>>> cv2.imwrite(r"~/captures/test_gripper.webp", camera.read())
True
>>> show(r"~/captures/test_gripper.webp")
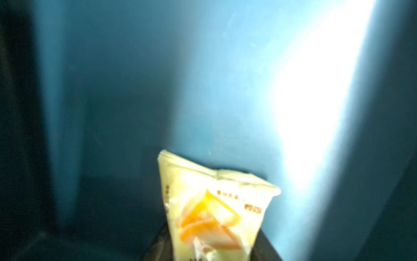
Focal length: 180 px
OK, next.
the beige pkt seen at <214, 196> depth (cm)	7.4
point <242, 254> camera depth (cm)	7.4
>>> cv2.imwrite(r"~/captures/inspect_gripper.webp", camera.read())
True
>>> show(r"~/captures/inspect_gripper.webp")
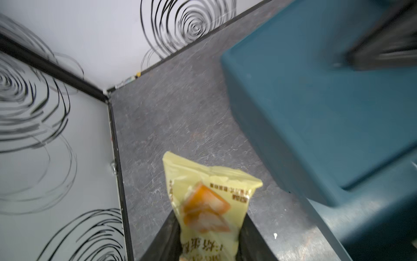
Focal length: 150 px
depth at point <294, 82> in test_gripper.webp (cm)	7.0
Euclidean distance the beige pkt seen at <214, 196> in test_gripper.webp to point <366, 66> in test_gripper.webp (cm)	7.4
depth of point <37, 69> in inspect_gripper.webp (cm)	41.2
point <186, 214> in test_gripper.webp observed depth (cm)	7.6
